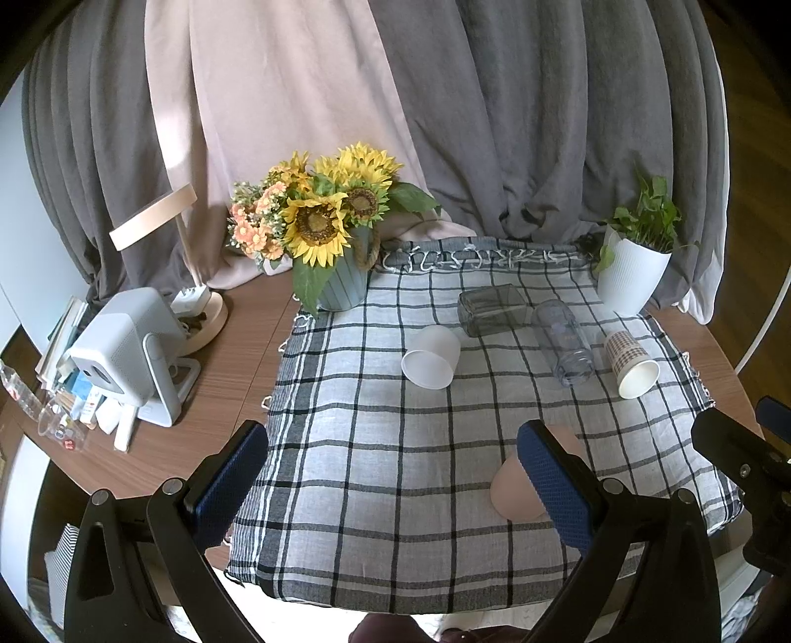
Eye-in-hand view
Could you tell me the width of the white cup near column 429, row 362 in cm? 6.4
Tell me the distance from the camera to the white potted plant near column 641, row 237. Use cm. 36.1
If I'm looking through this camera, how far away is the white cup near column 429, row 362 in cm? 37.2
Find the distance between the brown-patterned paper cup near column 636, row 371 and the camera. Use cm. 31.3
